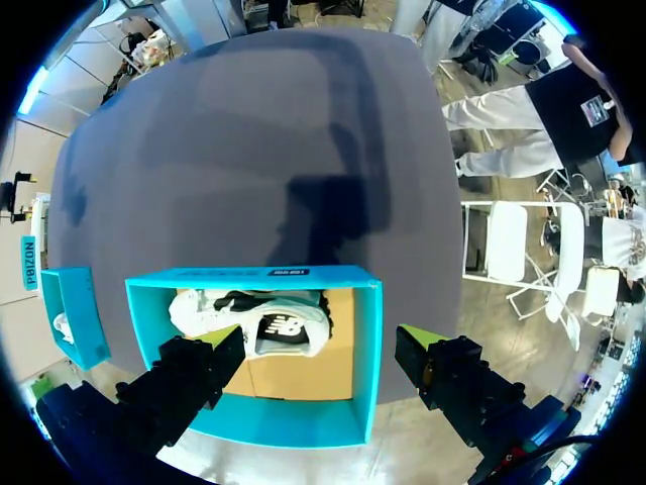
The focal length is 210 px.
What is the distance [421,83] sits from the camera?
0.36m

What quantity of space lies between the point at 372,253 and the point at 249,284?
0.23m

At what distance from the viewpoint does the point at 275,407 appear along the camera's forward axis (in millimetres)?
343

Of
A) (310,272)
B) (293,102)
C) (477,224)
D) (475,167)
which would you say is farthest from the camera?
(477,224)

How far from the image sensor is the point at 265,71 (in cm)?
35.2

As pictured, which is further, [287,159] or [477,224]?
[477,224]

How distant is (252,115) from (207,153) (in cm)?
11.9

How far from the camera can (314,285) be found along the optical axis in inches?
8.98

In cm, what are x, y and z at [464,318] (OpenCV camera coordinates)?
(100.5, 50.0, 119.2)

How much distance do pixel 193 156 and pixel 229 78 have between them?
8.47 inches

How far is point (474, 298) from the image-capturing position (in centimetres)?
119.1

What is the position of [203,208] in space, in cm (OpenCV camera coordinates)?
(-22.7, -7.4, 36.1)

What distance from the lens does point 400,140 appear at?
36.6 cm

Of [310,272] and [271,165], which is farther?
[271,165]

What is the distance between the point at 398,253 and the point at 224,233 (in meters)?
0.32

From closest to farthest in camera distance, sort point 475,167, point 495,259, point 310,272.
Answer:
point 310,272 < point 495,259 < point 475,167

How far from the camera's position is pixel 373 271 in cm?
37.3

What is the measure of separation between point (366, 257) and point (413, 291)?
4.59 inches

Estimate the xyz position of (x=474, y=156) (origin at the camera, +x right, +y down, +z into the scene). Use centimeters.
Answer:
(87.2, -51.9, 90.0)

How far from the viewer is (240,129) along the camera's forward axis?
35.7 cm

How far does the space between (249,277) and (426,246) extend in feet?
1.04

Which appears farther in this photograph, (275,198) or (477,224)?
(477,224)

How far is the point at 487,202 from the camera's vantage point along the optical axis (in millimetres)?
903
